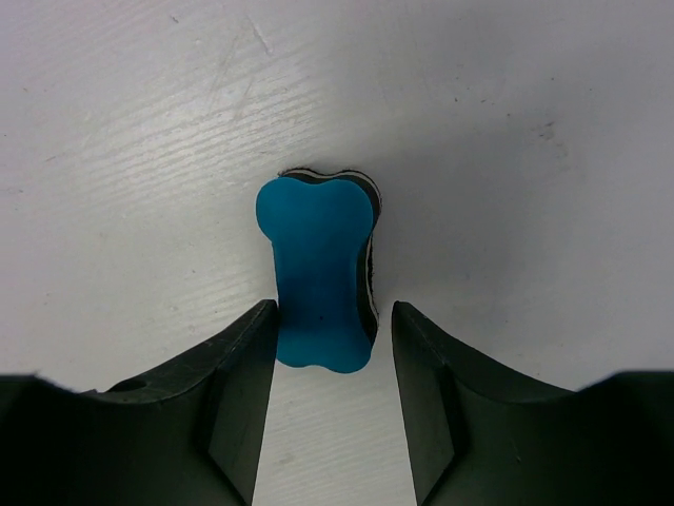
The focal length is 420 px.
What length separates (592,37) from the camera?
132 millimetres

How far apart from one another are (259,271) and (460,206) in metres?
0.081

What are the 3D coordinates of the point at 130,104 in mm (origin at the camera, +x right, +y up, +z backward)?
(-71, 51, -144)

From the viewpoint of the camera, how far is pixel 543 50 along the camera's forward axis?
0.438ft

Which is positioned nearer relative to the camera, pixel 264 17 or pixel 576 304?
pixel 264 17

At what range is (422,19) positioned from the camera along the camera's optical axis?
5.19 inches

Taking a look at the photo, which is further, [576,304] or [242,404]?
[576,304]

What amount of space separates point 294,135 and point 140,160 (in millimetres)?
57

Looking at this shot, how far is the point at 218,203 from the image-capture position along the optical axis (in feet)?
0.508

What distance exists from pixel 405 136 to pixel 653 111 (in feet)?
0.275

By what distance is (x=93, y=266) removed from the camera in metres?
0.165

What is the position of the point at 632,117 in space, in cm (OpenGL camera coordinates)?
(10.2, 4.6, -14.0)

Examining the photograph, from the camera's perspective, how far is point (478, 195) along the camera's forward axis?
151mm

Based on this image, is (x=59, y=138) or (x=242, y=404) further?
(x=59, y=138)

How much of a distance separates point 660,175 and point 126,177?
193 mm

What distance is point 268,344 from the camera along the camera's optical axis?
0.424 ft

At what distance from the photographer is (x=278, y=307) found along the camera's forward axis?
143 mm

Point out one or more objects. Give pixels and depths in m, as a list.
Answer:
- eraser [315,269]: 0.136 m
